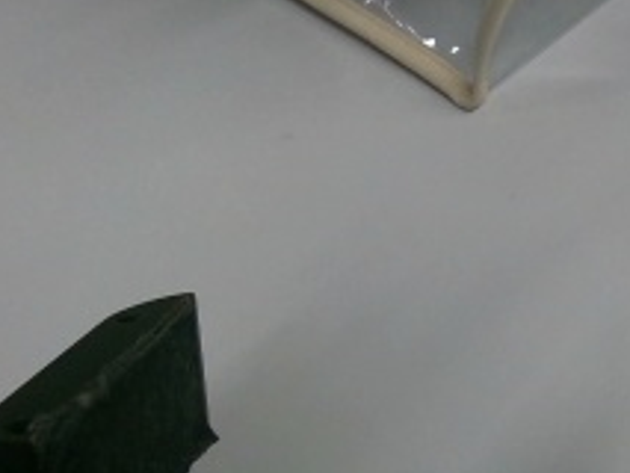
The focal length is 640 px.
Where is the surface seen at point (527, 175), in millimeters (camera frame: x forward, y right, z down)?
(219, 75, -22)

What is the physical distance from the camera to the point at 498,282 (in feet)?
0.636

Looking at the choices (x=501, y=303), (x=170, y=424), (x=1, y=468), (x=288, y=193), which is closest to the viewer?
(x=1, y=468)

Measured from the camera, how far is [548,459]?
0.525ft

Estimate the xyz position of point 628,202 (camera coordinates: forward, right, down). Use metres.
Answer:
(0.211, 0.109, -0.012)

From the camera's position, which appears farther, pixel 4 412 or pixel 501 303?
pixel 501 303

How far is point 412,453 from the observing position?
0.538 feet

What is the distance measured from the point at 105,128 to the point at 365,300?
0.367 ft

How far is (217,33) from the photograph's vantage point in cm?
26.7

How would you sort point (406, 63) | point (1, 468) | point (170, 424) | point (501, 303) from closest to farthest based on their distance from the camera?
1. point (1, 468)
2. point (170, 424)
3. point (501, 303)
4. point (406, 63)

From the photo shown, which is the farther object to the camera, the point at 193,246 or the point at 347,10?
the point at 347,10

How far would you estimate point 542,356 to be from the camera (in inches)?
7.01

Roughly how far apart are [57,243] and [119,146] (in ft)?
0.138

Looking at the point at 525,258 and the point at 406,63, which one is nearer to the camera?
the point at 525,258

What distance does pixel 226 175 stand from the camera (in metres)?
0.223

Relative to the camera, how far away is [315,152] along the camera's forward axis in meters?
0.228

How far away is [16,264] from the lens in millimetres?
206

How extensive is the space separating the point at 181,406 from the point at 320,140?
0.153 meters

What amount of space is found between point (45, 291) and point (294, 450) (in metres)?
0.088

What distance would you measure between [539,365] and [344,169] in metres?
0.093

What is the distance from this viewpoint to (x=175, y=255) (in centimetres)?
20.5

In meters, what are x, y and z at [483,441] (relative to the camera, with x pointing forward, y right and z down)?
(0.164, 0.045, 0.055)

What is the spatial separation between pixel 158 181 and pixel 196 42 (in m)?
0.070
